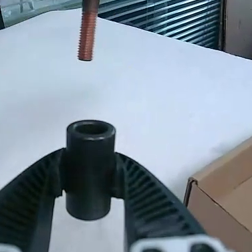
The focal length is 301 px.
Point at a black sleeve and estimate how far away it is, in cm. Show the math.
Position in the image: (90, 142)
Edges: (89, 120), (89, 220)
Apparent size = 220 - 120 = 100 px
True size ~ 4.2 cm
Distance from the camera = focal length * true size / apparent size = 301 * 4.2 / 100 = 12.6 cm
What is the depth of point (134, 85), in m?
0.379
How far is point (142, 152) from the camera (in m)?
0.277
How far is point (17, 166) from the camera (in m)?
0.266
